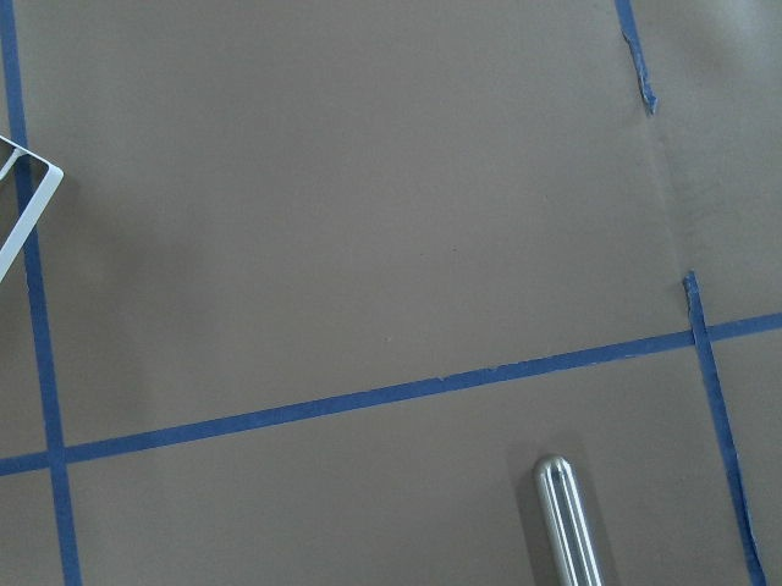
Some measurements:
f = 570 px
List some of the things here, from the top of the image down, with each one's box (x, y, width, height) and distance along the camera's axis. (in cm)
- white plastic frame: [0, 137, 64, 145], 35.0 cm
- silver metal tube: [535, 455, 67, 131], 33.8 cm

